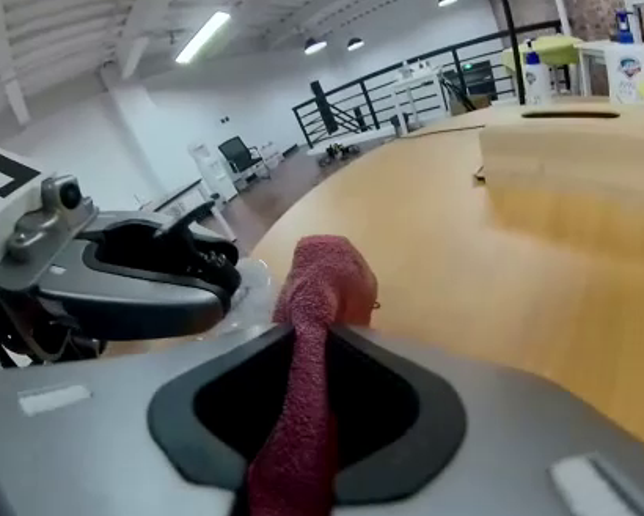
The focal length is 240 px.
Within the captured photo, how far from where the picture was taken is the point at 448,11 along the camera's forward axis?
2.77 metres

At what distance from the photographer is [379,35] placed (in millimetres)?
3590

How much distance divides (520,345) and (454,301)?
0.217 feet

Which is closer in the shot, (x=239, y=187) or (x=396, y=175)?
(x=396, y=175)

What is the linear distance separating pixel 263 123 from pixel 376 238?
15.476 feet

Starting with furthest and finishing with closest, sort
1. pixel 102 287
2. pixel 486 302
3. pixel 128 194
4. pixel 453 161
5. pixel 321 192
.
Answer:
pixel 128 194 > pixel 321 192 > pixel 453 161 > pixel 486 302 > pixel 102 287

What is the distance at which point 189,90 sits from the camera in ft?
9.76

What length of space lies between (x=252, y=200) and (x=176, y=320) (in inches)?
130.62

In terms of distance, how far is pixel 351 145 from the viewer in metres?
3.16

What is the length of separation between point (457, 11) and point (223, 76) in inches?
192.06

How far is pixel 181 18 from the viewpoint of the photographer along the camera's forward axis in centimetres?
182.5

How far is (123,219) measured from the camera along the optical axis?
0.446ft

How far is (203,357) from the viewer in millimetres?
73

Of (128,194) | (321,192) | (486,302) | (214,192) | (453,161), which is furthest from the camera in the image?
(214,192)

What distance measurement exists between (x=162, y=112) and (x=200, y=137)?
0.73 m

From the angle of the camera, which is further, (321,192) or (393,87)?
(393,87)

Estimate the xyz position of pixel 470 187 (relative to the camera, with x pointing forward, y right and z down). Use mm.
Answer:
(301, 218, -94)

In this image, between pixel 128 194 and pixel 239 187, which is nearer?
pixel 128 194

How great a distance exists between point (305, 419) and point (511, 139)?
0.35 metres

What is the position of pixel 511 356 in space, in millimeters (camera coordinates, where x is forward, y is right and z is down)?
(144, 134, 76)

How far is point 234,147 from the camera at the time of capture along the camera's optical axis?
3.56 m

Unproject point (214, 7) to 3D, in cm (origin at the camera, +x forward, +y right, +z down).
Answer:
(194.6, -152.4, -338.9)

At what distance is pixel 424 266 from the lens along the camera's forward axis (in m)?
0.24
